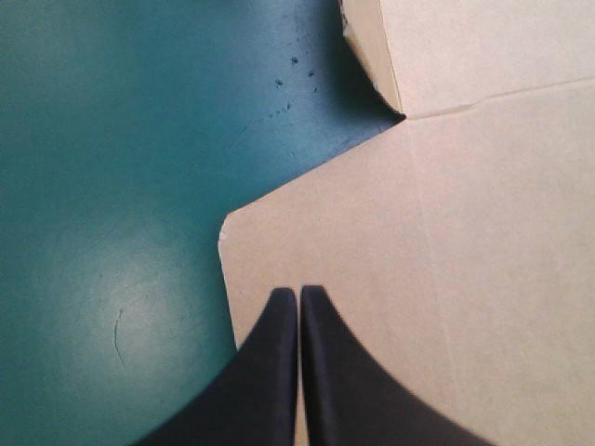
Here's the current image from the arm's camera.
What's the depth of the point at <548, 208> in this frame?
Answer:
About 224 millimeters from the camera.
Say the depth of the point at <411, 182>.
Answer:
I'd say 228 millimeters.
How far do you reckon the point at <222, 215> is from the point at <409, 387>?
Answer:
The distance is about 126 millimeters.
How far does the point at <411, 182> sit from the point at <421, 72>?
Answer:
My estimate is 55 millimeters.
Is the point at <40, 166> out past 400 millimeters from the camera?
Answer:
No.
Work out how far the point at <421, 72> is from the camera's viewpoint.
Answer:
I'd estimate 228 millimeters.
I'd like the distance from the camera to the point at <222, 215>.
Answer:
I'd say 232 millimeters.
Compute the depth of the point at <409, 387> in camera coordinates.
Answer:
Approximately 228 millimeters.
